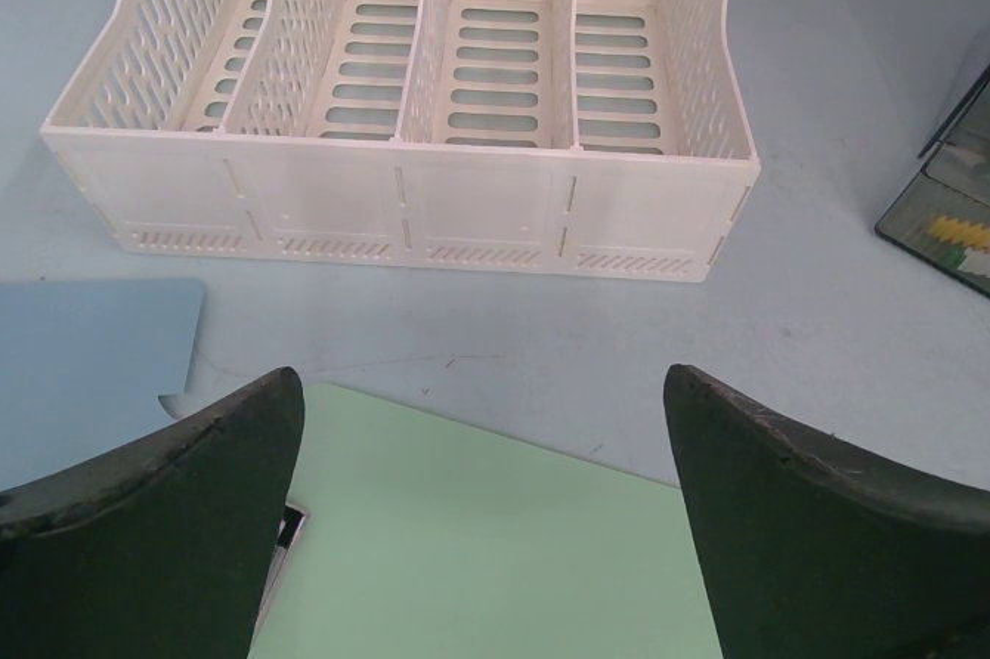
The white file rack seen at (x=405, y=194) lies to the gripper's left.
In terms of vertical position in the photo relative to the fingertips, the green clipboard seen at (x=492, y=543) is further down.
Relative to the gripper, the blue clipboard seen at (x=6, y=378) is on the left.
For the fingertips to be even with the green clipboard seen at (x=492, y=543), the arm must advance 1.5 cm.
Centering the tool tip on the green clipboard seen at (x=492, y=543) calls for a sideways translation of 0.4 cm to the right.
